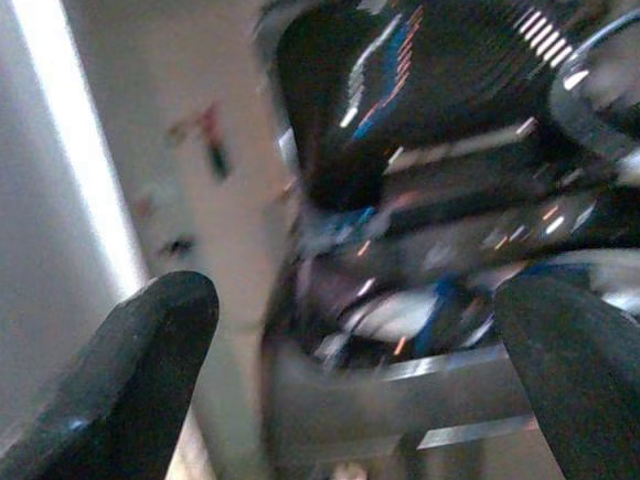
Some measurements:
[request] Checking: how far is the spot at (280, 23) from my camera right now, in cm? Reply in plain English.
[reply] From the viewpoint of this photo, the spot at (280, 23) is 64.2 cm away.
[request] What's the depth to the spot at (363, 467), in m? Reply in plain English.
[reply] From the lens, the spot at (363, 467) is about 0.317 m away.
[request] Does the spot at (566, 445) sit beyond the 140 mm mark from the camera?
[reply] No
